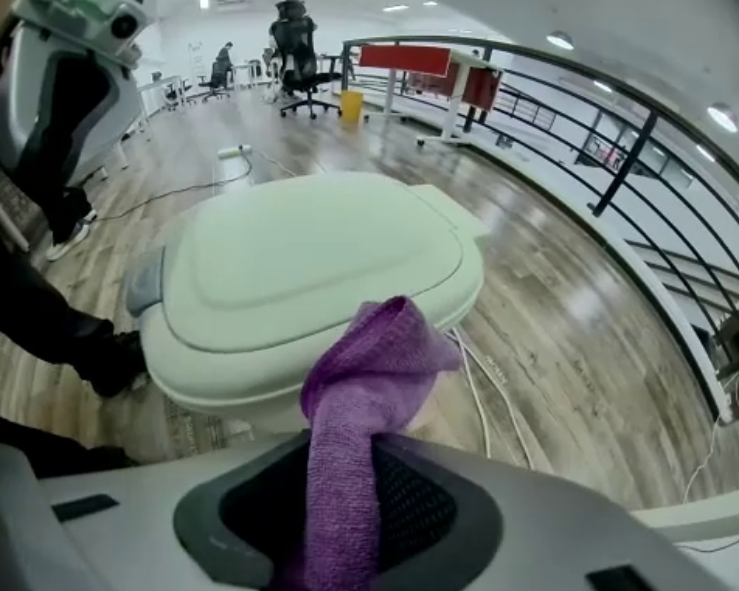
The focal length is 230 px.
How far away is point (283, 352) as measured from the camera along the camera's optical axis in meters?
0.110

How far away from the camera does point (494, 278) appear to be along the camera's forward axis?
802 mm

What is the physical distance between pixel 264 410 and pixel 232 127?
8.785ft

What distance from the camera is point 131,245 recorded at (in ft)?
2.256

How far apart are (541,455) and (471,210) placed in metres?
1.045

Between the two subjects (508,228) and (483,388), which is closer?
(483,388)

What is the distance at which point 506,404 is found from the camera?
51.0 cm

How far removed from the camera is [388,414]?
0.317 feet

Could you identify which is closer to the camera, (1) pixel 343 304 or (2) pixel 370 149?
(1) pixel 343 304

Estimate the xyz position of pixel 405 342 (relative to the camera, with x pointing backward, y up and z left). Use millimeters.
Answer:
(-106, -21, -17)

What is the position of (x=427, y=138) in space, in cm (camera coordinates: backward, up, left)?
(-174.6, 127.1, -49.1)

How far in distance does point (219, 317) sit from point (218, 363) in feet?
0.087

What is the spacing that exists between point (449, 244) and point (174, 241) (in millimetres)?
218

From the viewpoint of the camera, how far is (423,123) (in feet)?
7.503

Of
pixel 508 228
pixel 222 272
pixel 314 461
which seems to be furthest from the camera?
pixel 508 228

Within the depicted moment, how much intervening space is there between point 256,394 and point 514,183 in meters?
2.025

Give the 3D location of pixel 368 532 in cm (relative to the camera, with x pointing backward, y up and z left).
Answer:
(-5.9, -8.2, -0.2)

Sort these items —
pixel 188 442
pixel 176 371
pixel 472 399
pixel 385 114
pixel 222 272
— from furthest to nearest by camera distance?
1. pixel 385 114
2. pixel 472 399
3. pixel 188 442
4. pixel 222 272
5. pixel 176 371

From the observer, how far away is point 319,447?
7.9cm

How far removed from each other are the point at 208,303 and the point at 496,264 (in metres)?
0.943

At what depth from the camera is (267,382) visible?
0.351ft

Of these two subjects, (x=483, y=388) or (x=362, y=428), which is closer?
(x=362, y=428)

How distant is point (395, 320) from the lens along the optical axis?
10.7 cm
